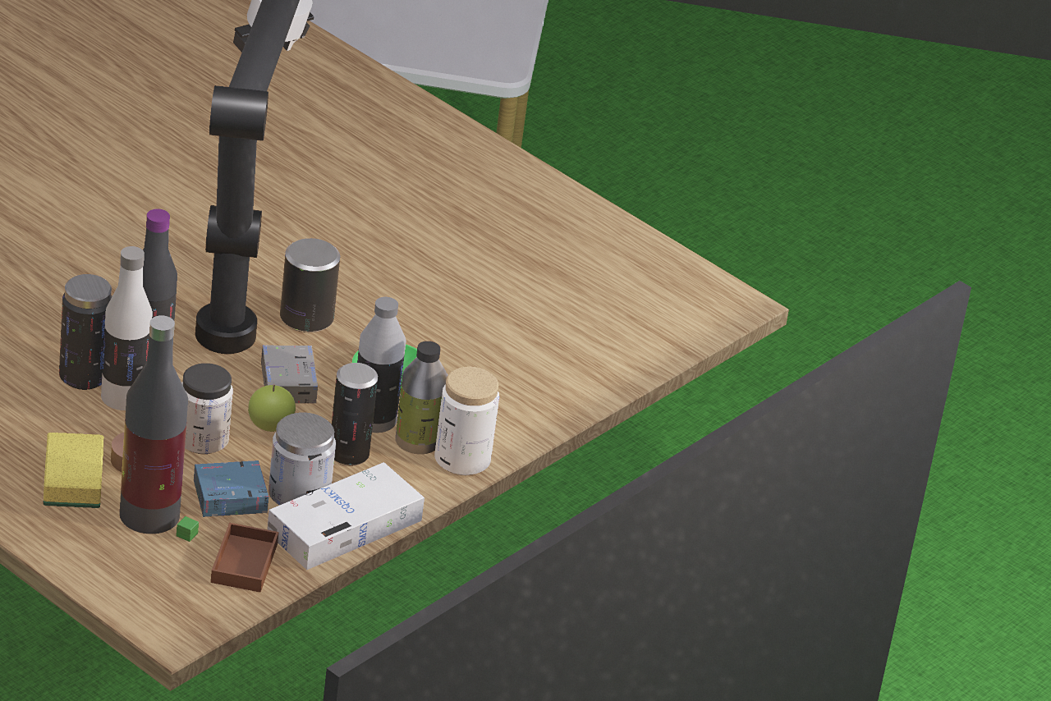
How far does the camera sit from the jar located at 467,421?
About 15.5 ft.
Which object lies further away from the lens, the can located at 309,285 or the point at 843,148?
The point at 843,148.
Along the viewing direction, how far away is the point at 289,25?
About 15.9 ft.
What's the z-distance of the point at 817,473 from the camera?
About 15.9 ft.
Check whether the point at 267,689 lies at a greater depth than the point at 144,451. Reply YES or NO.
YES.
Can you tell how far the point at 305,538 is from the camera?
About 15.0 ft.
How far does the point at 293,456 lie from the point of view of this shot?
About 15.2 ft.
